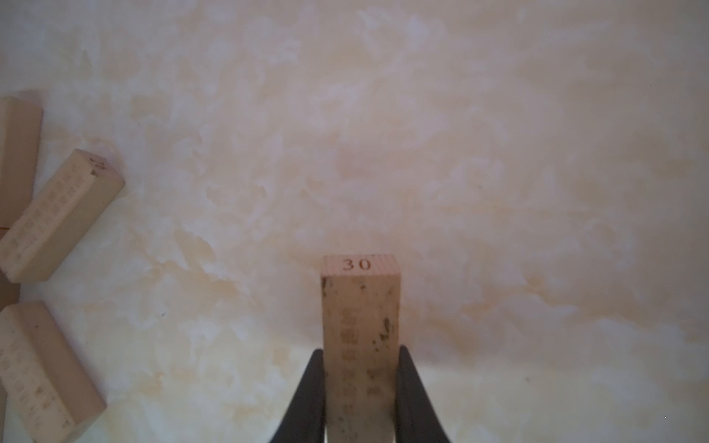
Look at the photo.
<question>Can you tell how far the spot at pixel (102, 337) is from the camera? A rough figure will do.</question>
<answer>Roughly 0.14 m.</answer>
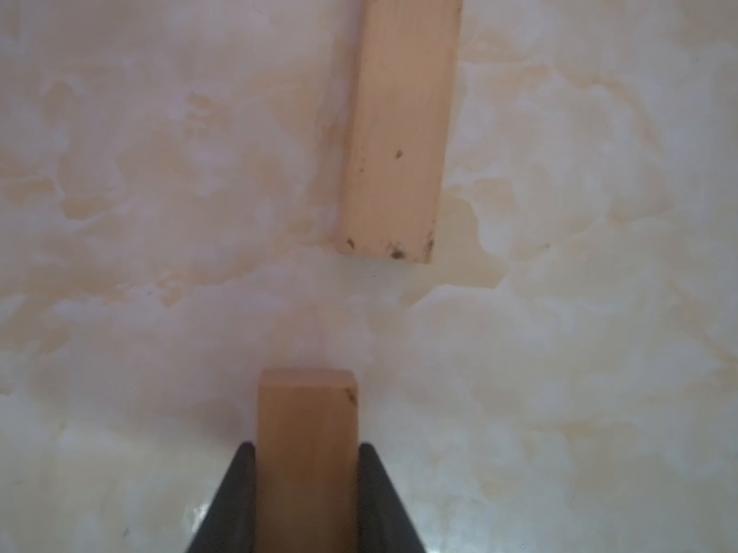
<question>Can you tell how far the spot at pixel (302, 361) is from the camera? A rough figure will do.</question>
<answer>Roughly 0.11 m.</answer>
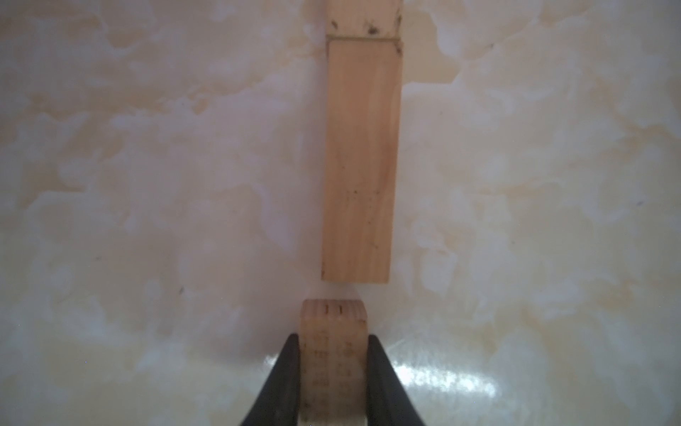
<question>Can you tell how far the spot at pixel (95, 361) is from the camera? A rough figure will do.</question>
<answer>Roughly 0.10 m.</answer>
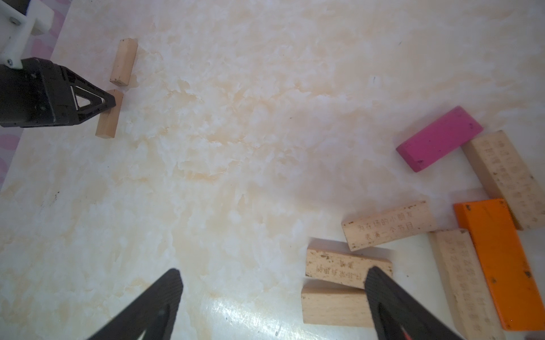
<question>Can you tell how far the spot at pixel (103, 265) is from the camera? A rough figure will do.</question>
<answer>Roughly 0.27 m.</answer>
